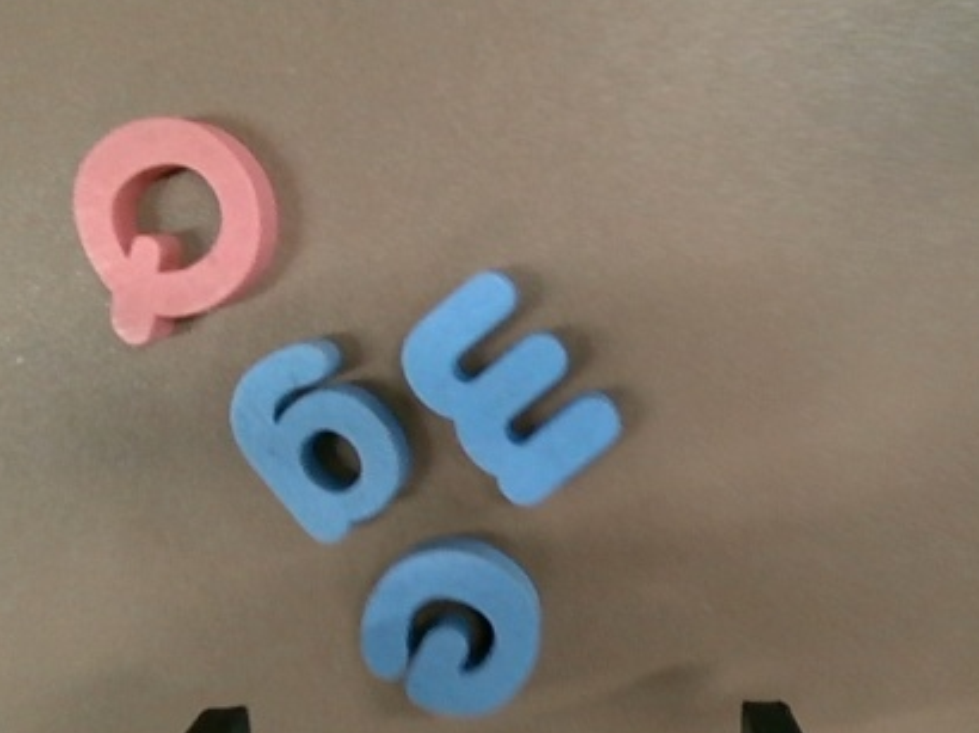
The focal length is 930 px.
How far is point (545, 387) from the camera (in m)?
0.155
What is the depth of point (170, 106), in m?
0.157
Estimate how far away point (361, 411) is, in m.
0.157
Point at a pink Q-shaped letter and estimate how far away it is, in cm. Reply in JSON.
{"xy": [146, 280], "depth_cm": 15.5}
